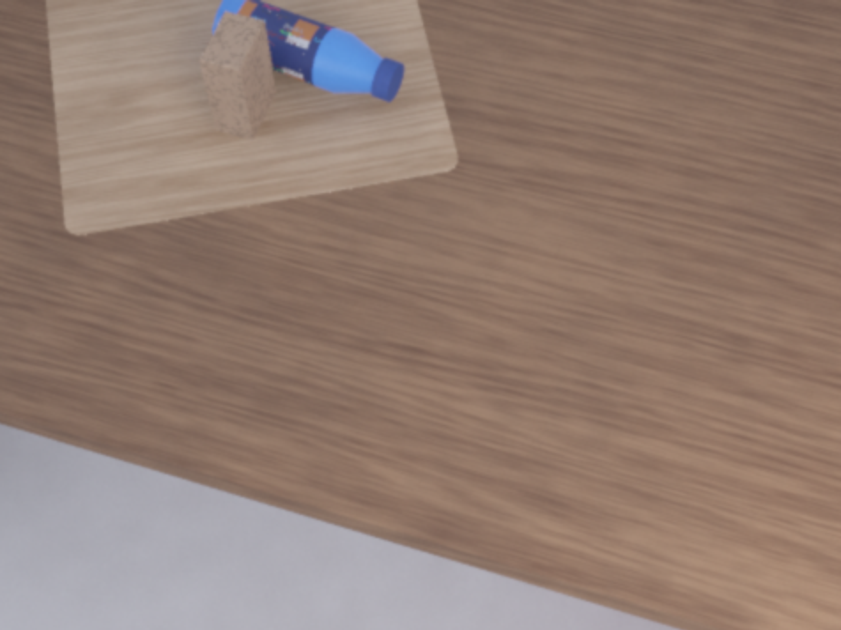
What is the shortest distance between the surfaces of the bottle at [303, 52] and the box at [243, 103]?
0.3 inches
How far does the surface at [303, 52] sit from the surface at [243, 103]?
2.5 inches
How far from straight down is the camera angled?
28 degrees
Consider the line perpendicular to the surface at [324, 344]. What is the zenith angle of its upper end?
0 degrees
